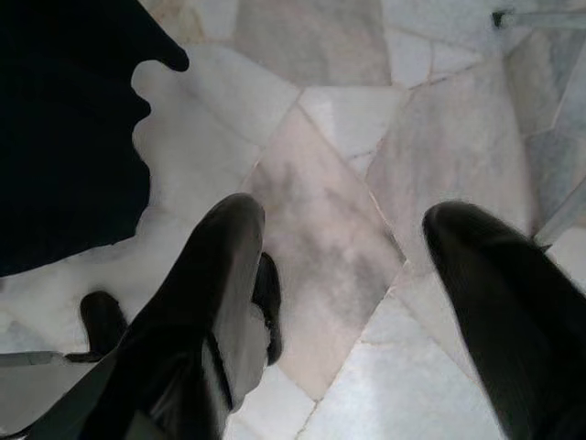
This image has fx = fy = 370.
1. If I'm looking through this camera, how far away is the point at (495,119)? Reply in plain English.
Looking through the camera, the point at (495,119) is about 62.0 cm away.
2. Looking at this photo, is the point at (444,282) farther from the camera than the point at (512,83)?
nope
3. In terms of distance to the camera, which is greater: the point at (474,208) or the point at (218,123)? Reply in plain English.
Depth comparison of the point at (474,208) and the point at (218,123): the farther is the point at (218,123).
